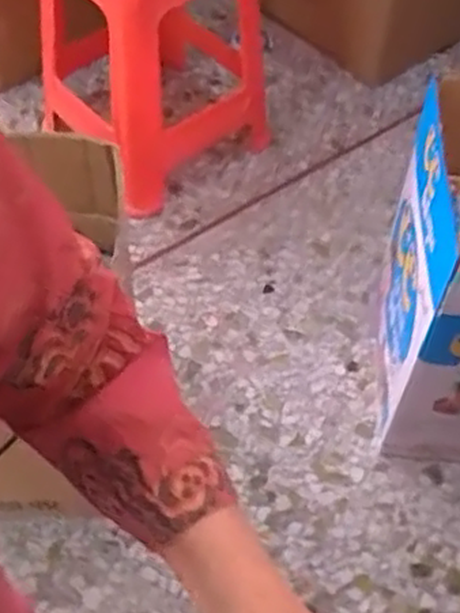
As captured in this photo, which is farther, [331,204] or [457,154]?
[331,204]

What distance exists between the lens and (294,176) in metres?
1.558

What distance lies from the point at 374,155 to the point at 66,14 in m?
0.684

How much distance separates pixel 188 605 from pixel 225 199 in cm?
76.5

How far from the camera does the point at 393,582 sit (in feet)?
3.699

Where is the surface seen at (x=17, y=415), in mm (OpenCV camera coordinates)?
(-114, 58, 416)

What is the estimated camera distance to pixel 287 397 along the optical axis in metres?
1.275

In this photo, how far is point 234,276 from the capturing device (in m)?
1.424

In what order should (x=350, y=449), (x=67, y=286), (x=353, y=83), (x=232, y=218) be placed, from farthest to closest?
(x=353, y=83) → (x=232, y=218) → (x=350, y=449) → (x=67, y=286)

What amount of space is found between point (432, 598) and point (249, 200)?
2.535 ft

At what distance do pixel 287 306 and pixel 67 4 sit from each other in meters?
0.684

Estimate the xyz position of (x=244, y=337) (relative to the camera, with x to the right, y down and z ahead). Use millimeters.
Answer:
(23, 52, 1343)

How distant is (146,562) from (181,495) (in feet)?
2.577

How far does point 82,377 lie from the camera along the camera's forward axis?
1.312ft

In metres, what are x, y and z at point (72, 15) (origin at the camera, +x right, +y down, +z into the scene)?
(-0.292, -0.543, 1.396)

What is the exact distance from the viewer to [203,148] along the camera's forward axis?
5.165 feet

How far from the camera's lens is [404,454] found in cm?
120.8

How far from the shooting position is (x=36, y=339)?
350mm

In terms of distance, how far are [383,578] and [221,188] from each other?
770mm

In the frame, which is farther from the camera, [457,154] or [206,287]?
[206,287]

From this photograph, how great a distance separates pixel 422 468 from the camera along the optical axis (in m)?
1.214

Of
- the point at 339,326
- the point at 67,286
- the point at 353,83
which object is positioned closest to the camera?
the point at 67,286

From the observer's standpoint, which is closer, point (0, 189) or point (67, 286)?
point (0, 189)
